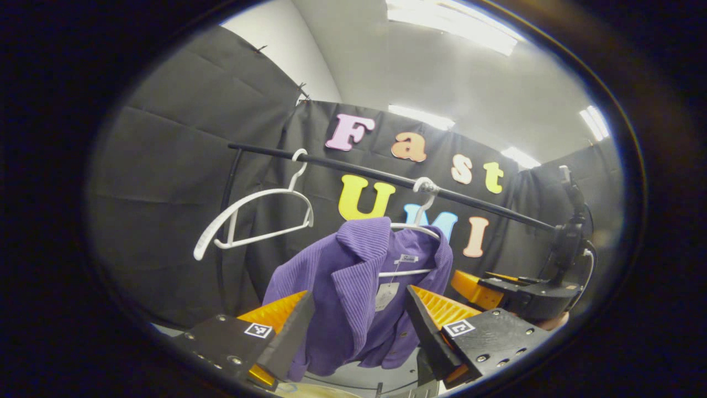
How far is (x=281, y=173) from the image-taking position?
1051 mm

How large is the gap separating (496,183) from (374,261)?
3.928 ft

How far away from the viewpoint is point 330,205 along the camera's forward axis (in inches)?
42.14

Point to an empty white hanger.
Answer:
[248, 215]

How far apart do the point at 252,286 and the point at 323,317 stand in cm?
111.2

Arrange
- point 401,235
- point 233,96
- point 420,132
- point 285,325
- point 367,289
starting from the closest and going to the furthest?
1. point 285,325
2. point 367,289
3. point 401,235
4. point 233,96
5. point 420,132

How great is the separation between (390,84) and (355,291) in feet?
10.589

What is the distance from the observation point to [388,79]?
7.163 feet

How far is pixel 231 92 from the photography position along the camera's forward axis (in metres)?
0.625

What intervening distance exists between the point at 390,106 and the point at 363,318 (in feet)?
11.587

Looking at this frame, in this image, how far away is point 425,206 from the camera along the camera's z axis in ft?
0.985

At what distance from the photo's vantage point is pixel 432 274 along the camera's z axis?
0.301 m

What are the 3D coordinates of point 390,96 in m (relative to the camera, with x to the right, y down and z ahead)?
(0.673, -2.168, 2.628)

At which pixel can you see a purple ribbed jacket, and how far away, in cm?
(345, 287), 17.7 cm

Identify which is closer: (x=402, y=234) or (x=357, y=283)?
(x=357, y=283)

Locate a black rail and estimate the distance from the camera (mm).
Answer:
(386, 177), 326 mm

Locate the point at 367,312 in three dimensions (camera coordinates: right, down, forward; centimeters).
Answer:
(1.6, 15.0, 17.2)

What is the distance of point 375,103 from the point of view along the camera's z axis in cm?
295.7

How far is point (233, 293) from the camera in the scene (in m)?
0.781

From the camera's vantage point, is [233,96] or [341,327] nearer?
[341,327]
